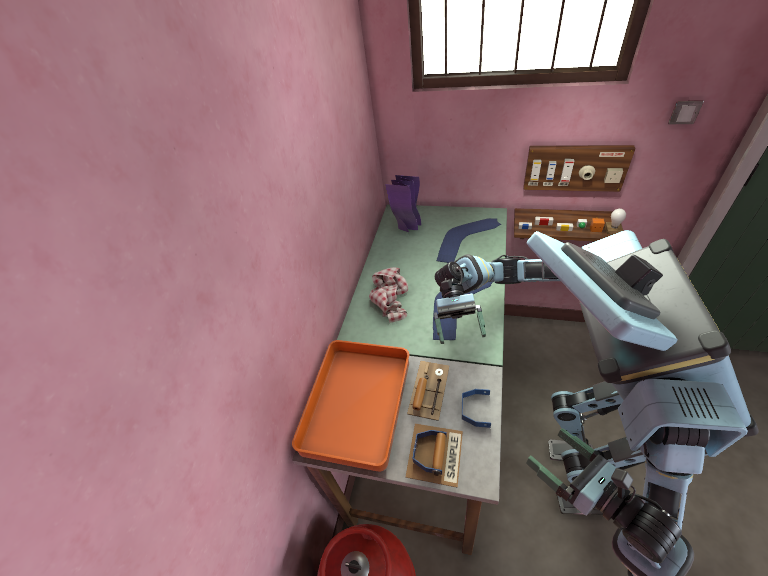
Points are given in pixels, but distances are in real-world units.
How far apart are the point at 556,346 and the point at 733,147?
120.8 cm

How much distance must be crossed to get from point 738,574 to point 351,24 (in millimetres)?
2487

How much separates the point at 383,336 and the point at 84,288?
1.036 m

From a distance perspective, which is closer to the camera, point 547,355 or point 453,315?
point 453,315

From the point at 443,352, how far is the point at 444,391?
0.153 m

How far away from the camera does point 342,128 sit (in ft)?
4.607

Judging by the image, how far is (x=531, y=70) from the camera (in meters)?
1.545

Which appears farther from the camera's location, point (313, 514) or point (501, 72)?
point (501, 72)

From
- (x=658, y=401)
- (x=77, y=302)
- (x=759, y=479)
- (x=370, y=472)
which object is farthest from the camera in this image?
(x=759, y=479)

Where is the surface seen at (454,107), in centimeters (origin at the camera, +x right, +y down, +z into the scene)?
(29.2, -74.8, 164.8)

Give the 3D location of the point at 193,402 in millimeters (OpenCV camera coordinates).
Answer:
(-366, 220, 765)

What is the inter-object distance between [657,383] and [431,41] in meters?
1.429

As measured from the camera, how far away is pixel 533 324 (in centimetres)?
240.7

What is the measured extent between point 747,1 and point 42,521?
2.080 metres

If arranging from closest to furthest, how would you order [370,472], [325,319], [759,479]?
[370,472]
[325,319]
[759,479]

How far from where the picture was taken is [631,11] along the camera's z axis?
135.7 centimetres

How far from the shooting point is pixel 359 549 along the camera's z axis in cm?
125.7

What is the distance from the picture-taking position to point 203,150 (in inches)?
29.00

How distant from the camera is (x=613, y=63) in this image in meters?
1.484

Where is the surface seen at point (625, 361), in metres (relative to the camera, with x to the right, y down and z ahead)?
(0.550, 0.167, 0.907)

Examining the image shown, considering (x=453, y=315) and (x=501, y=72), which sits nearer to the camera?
(x=453, y=315)

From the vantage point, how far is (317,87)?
1182 millimetres

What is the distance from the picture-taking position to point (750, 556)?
1.535m
